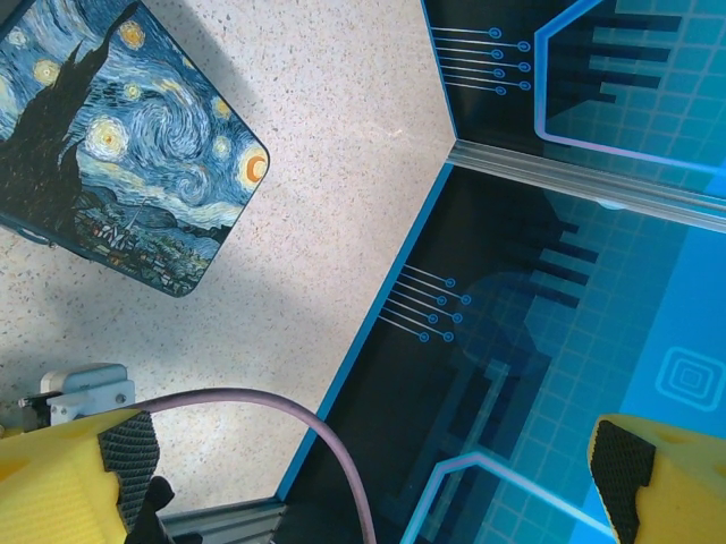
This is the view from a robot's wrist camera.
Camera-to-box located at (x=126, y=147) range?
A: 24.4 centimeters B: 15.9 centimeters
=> A
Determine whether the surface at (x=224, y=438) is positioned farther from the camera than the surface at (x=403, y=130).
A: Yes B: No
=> B
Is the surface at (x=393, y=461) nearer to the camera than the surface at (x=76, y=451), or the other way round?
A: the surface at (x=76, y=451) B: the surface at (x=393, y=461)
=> A
